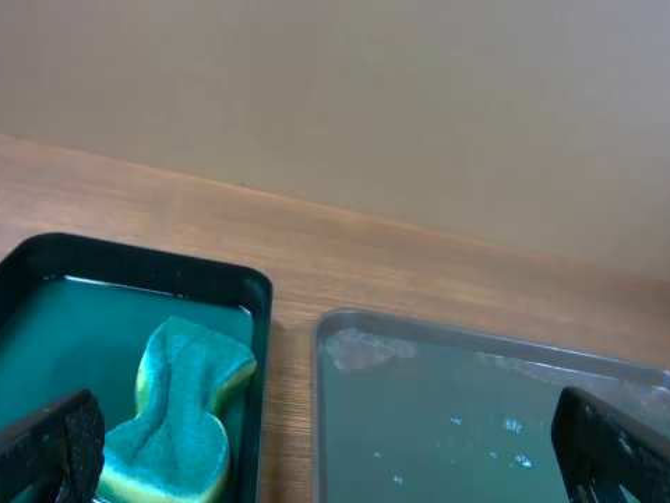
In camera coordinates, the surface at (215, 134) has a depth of 57.4 cm.
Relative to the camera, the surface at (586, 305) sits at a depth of 58.2 cm.
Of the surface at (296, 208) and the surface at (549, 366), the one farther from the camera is the surface at (296, 208).
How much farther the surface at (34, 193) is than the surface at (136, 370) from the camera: 15.7 cm.
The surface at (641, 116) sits 59.5 cm from the camera.
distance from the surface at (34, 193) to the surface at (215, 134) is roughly 21.5 cm
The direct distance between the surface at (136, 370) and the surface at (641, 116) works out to 66.4 cm.
